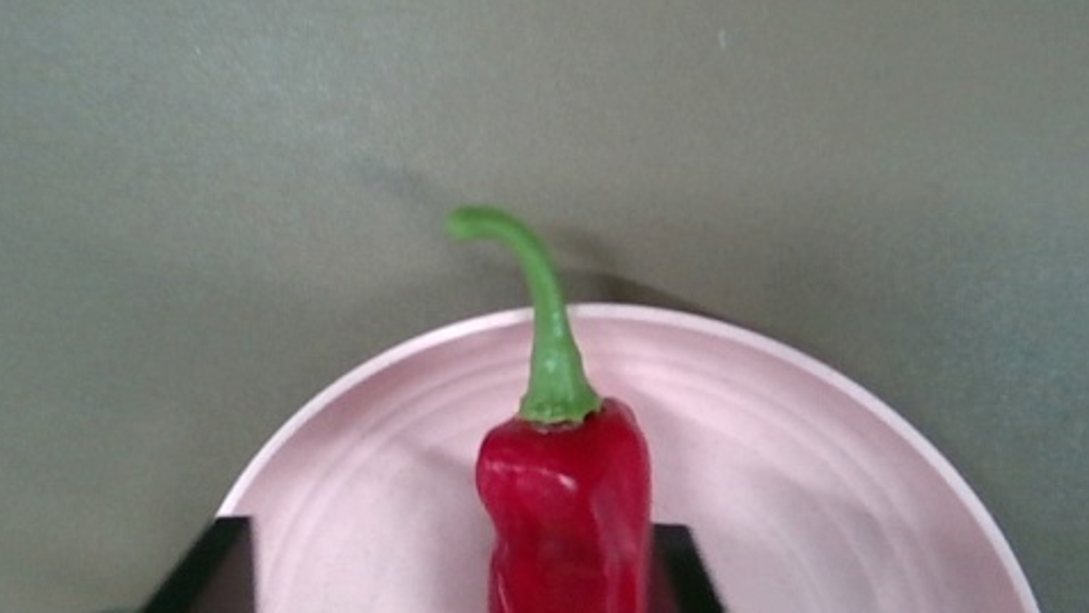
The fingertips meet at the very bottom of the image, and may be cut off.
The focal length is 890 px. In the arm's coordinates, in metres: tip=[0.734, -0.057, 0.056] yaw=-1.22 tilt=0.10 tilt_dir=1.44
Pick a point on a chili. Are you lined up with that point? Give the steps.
Chili: at (561, 593)
Spot straight below the gripper: (482, 507)
Error right in the image ≈ 0.021 m
Error up in the image ≈ -0.004 m
Image right, in the arm's axes = (cos(yaw), sin(yaw)) = (cos(-1.22), sin(-1.22)) = (0.344, -0.939)
Image up, in the arm's axes = (-sin(yaw), cos(yaw)) = (0.939, 0.344)
Move = error right * image right + error up * image up = 0.021 * (0.344, -0.939) + (-0.004) * (0.939, 0.344) = (0.003, -0.021) m
Goal = tip + move = (0.734, -0.057) + (0.003, -0.021) = (0.737, -0.078) m
Length of the move = sqrt(0.003^2 + (-0.021)^2) = 0.021 m
Lined up (within 0.02 m)? 0.021 >= 0.02, so no
